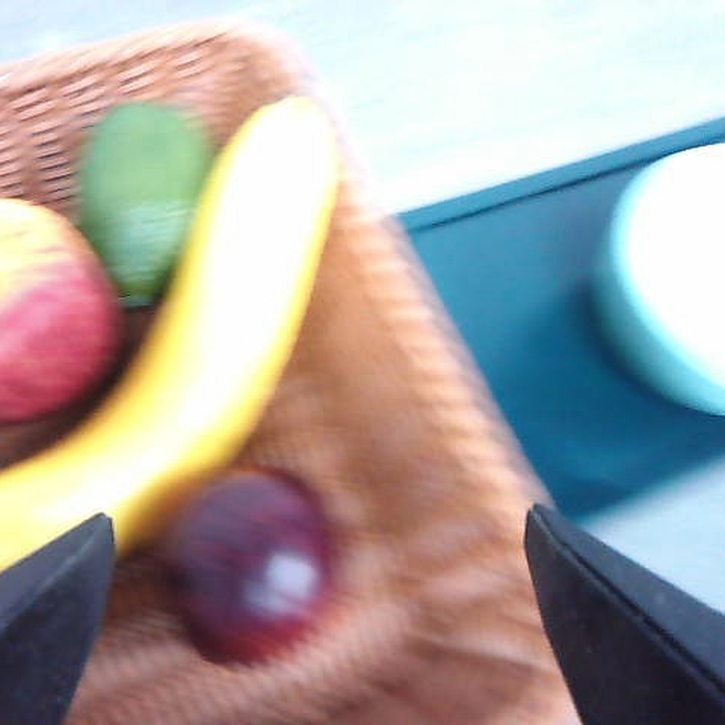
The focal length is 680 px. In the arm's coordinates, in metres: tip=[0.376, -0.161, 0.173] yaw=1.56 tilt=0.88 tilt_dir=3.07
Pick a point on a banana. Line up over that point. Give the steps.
Banana: at (192, 364)
Where the gripper would land: (305, 613)
Error right in the picture ≈ -0.039 m
Error up in the picture ≈ 0.079 m
Picture right, in the arm's axes = (cos(yaw), sin(yaw)) = (cos(1.56), sin(1.56)) = (0.011, 1.000)
Picture up, in the arm's axes = (-sin(yaw), cos(yaw)) = (-1.000, 0.011)
Move = error right × picture right + error up × picture up = -0.039 × (0.011, 1.000) + 0.079 × (-1.000, 0.011) = (-0.079, -0.038) m
Goal = tip + move = (0.376, -0.161) + (-0.079, -0.038) = (0.297, -0.199) m
Distance to move = √((-0.079)² + (-0.038)²) = 0.088 m
Lined up before moving (within 0.02 m)? 0.088 ≥ 0.02, so no
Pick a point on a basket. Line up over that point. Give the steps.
Basket: at (432, 500)
Where the gripper would land: (305, 613)
Error right in the picture ≈ 0.044 m
Error up in the picture ≈ 0.040 m
Picture right, in the arm's axes = (cos(yaw), sin(yaw)) = (cos(1.56), sin(1.56)) = (0.011, 1.000)
Picture up, in the arm's axes = (-sin(yaw), cos(yaw)) = (-1.000, 0.011)
Move = error right × picture right + error up × picture up = 0.044 × (0.011, 1.000) + 0.040 × (-1.000, 0.011) = (-0.040, 0.044) m
Goal = tip + move = (0.376, -0.161) + (-0.040, 0.044) = (0.336, -0.117) m
Distance to move = √((-0.040)² + 0.044²) = 0.059 m
Lined up before moving (within 0.02 m)? 0.059 ≥ 0.02, so no
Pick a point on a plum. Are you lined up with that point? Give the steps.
Plum: at (252, 564)
Where the gripper would land: (305, 613)
Error right in the picture ≈ -0.015 m
Error up in the picture ≈ 0.012 m
Picture right, in the arm's axes = (cos(yaw), sin(yaw)) = (cos(1.56), sin(1.56)) = (0.011, 1.000)
Picture up, in the arm's axes = (-sin(yaw), cos(yaw)) = (-1.000, 0.011)
Move = error right × picture right + error up × picture up = -0.015 × (0.011, 1.000) + 0.012 × (-1.000, 0.011) = (-0.012, -0.015) m
Goal = tip + move = (0.376, -0.161) + (-0.012, -0.015) = (0.364, -0.176) m
Distance to move = √((-0.012)² + (-0.015)²) = 0.019 m
Lined up (within 0.02 m)? 0.019 < 0.02, so yes
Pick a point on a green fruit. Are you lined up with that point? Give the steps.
Green fruit: at (142, 195)
Where the gripper would land: (305, 613)
Error right in the picture ≈ -0.061 m
Error up in the picture ≈ 0.140 m
Picture right, in the arm's axes = (cos(yaw), sin(yaw)) = (cos(1.56), sin(1.56)) = (0.011, 1.000)
Picture up, in the arm's axes = (-sin(yaw), cos(yaw)) = (-1.000, 0.011)
Move = error right × picture right + error up × picture up = -0.061 × (0.011, 1.000) + 0.140 × (-1.000, 0.011) = (-0.141, -0.059) m
Goal = tip + move = (0.376, -0.161) + (-0.141, -0.059) = (0.235, -0.220) m
Distance to move = √((-0.141)² + (-0.059)²) = 0.153 m
Lined up (within 0.02 m)? 0.153 ≥ 0.02, so no
